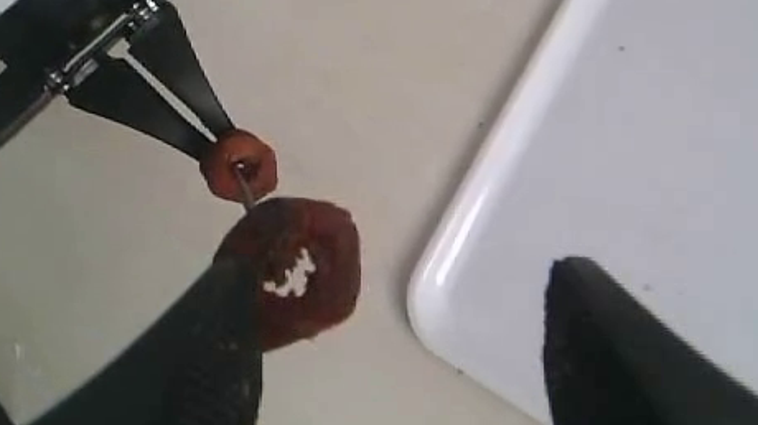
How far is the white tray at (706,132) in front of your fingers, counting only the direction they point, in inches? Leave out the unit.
10.3
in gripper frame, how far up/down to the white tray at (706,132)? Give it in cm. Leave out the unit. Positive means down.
8.3
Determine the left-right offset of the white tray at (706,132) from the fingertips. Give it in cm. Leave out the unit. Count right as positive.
15.3
